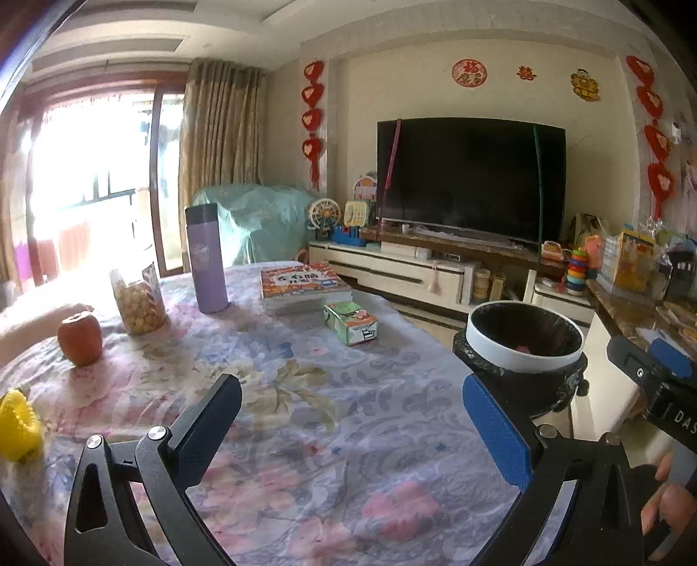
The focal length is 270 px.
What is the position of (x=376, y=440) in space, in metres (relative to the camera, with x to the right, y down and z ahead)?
(0.021, 0.123, 0.213)

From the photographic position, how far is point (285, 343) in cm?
36.5

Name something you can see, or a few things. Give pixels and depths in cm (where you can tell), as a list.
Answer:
- snack jar (137, 301): 35.4 cm
- green carton (351, 322): 36.7 cm
- apple (81, 333)
- purple flask (207, 257): 42.4 cm
- flowered tablecloth (349, 457): 19.7 cm
- trash bin (523, 362): 28.1 cm

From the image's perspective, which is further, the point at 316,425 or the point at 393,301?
the point at 393,301

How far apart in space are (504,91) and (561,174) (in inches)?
26.59

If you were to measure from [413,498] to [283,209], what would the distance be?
1966 mm

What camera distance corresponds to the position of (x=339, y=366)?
316 millimetres

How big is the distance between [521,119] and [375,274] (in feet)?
4.610

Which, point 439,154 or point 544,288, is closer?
point 544,288

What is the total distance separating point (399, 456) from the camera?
0.196 metres

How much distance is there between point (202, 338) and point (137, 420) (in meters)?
0.182

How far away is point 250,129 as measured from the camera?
2127 millimetres

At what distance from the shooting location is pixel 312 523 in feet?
0.452

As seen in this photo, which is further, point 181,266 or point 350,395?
point 181,266

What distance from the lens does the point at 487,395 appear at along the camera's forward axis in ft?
0.281

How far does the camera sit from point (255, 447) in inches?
7.89

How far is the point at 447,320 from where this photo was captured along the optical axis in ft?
4.768

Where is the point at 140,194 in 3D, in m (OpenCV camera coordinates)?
(-2.327, -1.144, 2.159)
